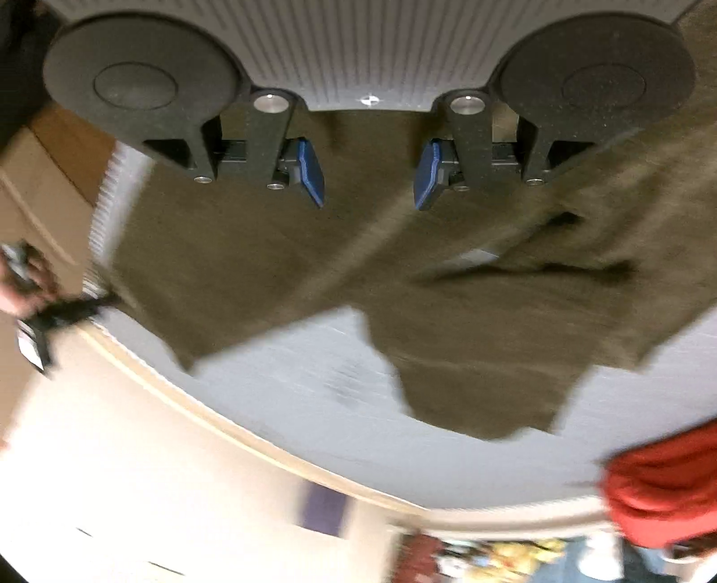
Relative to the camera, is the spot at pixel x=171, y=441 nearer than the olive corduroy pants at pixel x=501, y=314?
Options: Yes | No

No

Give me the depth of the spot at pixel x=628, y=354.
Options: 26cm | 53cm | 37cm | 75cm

26cm

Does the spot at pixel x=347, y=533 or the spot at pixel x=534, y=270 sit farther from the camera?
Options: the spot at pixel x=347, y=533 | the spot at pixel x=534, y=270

the spot at pixel x=347, y=533

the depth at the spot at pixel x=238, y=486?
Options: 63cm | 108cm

108cm

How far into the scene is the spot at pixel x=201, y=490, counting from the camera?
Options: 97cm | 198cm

97cm

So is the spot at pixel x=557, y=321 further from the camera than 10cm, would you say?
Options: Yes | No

Yes

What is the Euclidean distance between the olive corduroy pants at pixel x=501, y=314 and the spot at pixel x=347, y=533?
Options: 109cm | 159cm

159cm

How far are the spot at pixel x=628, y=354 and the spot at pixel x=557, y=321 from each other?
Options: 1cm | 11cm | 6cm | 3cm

11cm

